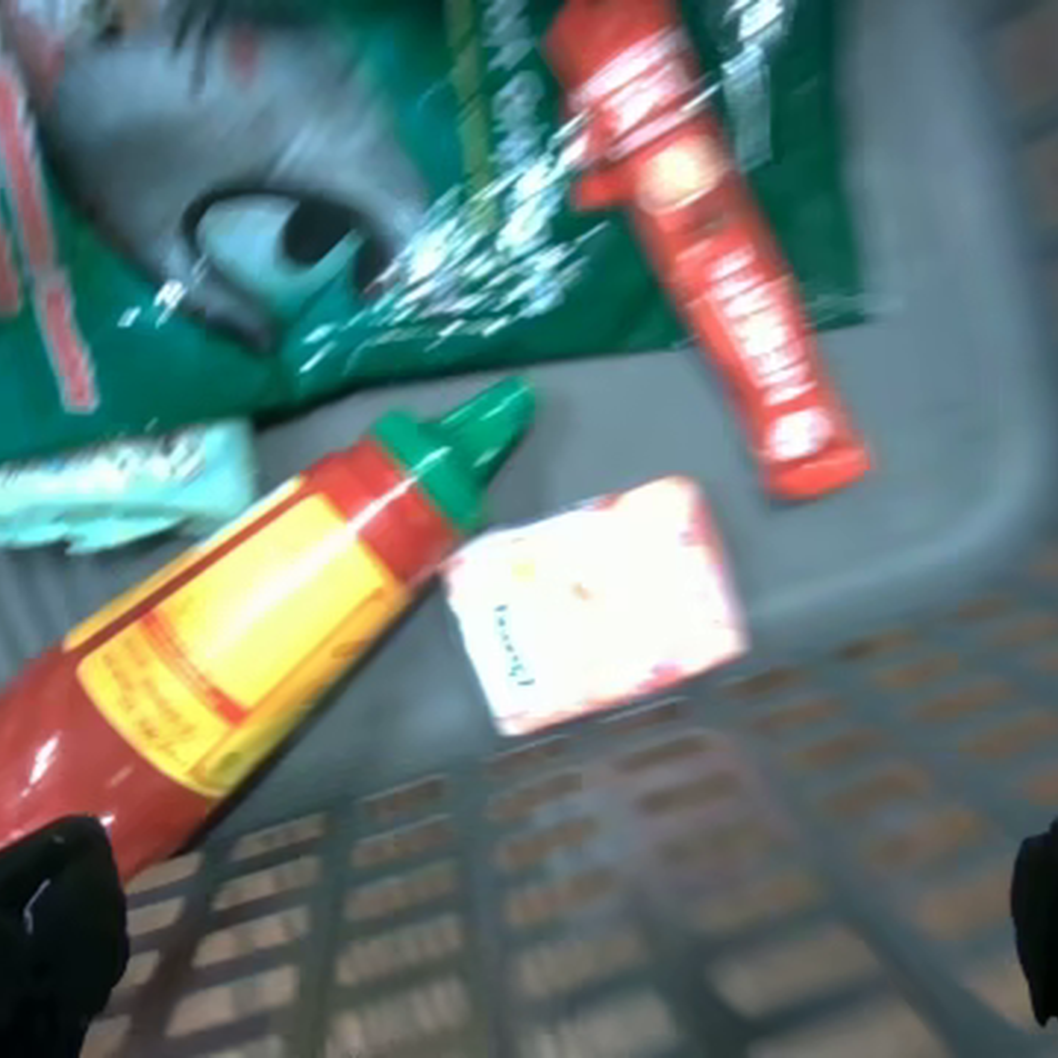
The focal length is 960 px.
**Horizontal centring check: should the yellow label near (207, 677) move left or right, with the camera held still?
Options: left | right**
right

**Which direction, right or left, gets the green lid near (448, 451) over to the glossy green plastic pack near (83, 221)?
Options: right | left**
left

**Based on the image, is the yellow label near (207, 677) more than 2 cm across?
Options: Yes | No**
Yes

